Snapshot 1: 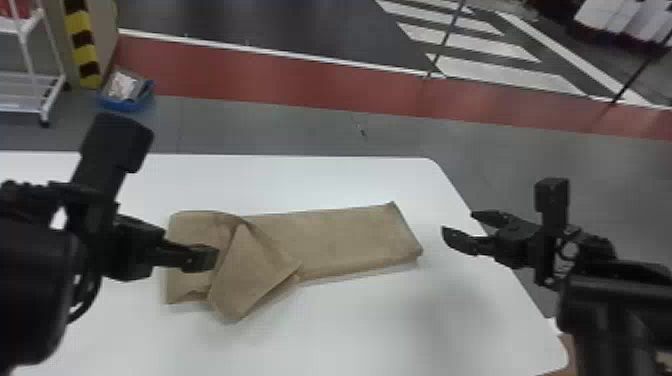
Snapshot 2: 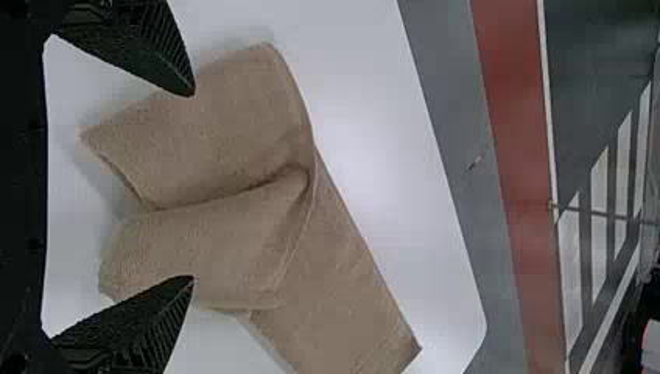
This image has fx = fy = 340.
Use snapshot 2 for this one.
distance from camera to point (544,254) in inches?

124.1in

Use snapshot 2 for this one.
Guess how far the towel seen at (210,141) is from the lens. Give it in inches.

11.3in

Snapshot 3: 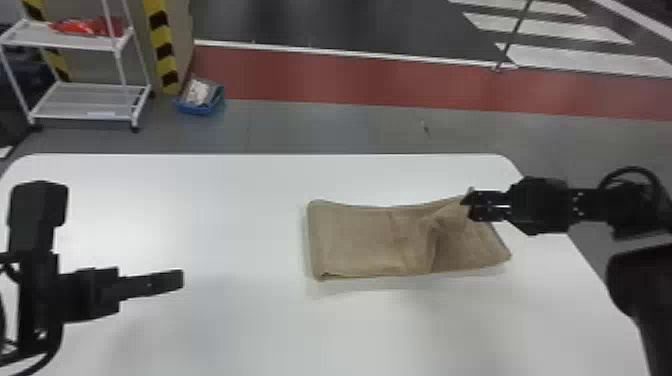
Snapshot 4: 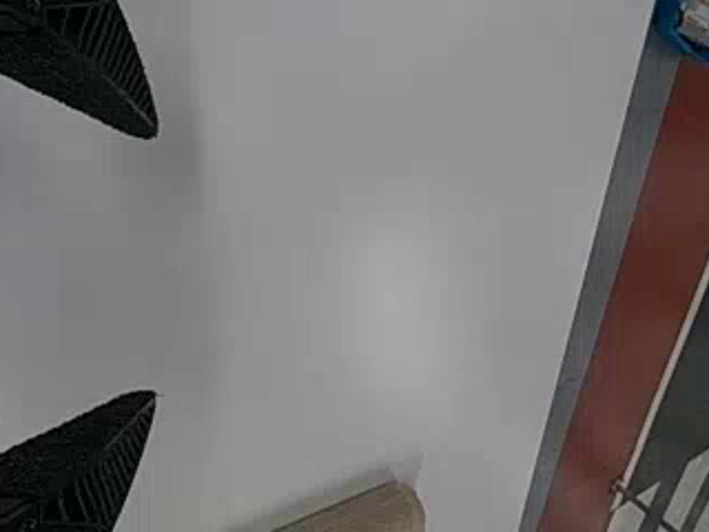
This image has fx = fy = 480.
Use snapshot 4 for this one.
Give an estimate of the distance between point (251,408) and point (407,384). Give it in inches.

5.0in

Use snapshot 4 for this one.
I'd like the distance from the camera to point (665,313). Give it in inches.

97.0in

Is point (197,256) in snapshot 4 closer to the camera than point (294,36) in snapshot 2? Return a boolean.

true

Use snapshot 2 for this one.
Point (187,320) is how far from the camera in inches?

12.6in

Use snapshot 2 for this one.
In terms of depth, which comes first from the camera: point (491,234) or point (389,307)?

point (389,307)

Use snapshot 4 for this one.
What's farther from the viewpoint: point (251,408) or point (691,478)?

point (691,478)

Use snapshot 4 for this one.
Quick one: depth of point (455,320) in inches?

14.7in

